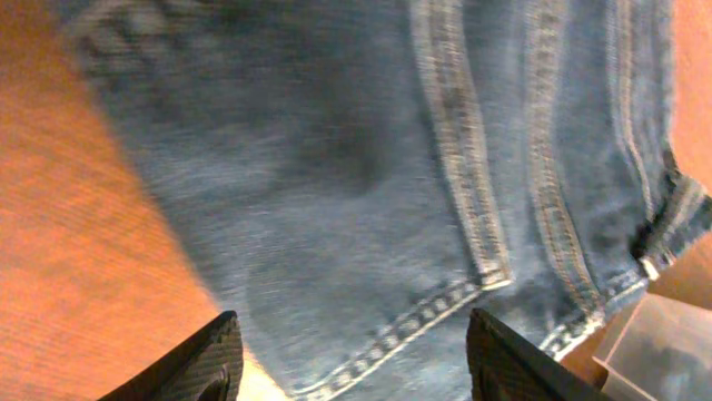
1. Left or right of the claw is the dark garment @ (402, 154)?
Right.
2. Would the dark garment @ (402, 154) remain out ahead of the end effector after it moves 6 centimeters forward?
Yes.
